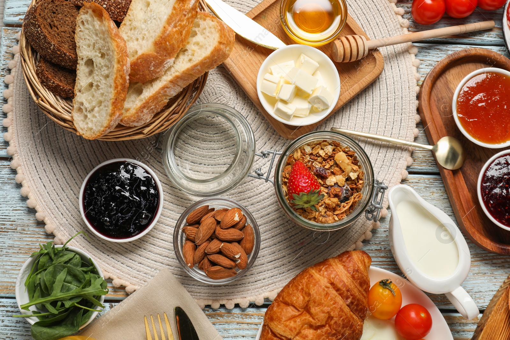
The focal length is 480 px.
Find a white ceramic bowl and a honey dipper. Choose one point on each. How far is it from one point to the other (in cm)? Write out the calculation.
White ceramic bowl: pixel (25, 295), depth ~ 43.9 cm
Honey dipper: pixel (363, 46), depth ~ 47.3 cm
Offset across the image ~ 39.3 cm
Depth offset = 47.3 - 43.9 = 3.4 cm
Total distance = sqrt(offset across the image**2 + depth offset**2) = sqrt(39.3**2 + 3.4**2) = 39.4 cm
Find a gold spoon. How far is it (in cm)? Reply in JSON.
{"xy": [440, 150], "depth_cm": 48.2}
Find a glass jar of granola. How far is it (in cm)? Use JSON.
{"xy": [326, 182], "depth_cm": 42.8}
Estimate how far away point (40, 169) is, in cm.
47.9
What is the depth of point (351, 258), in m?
0.441
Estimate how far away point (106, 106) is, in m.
0.407
